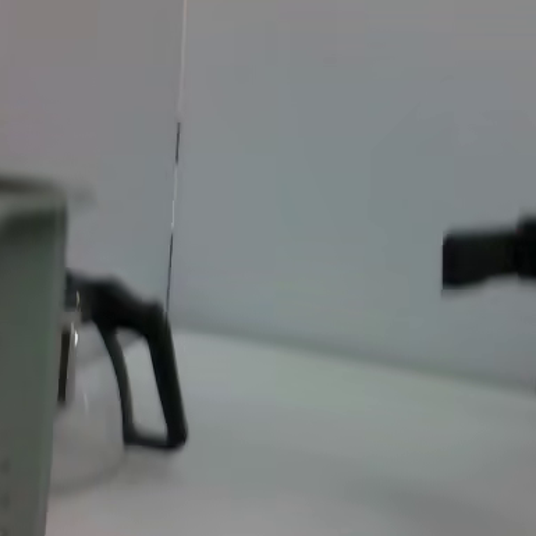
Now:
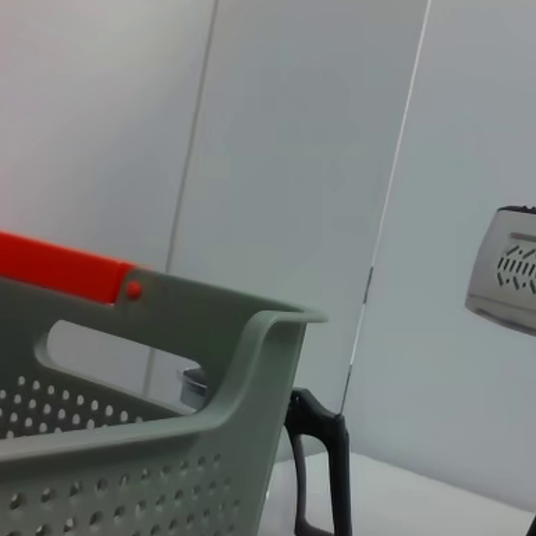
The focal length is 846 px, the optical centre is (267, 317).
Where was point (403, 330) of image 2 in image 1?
[221, 190]
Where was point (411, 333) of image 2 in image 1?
[230, 192]
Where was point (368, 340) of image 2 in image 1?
[185, 205]
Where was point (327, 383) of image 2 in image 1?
[148, 259]
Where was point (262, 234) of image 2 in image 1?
[37, 96]
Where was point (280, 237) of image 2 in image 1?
[61, 98]
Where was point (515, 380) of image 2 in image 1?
[344, 228]
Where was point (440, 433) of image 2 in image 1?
[274, 295]
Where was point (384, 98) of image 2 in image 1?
out of view
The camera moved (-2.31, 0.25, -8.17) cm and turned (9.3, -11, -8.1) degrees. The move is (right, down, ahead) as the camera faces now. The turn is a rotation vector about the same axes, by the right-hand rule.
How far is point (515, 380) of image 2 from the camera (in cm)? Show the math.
Same point in image 1: (344, 228)
Lens distortion: small
Corrected for the turn = (344, 228) rotated by (-9.3, 11, 8.1) degrees = (515, 389)
Shift in y = 389 - 380 = 9 px, too small to triangulate
Estimated depth ~ 88.8 cm
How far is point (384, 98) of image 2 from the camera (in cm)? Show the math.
Same point in image 1: out of view, so can't triangulate
Estimated depth ~ 88.9 cm
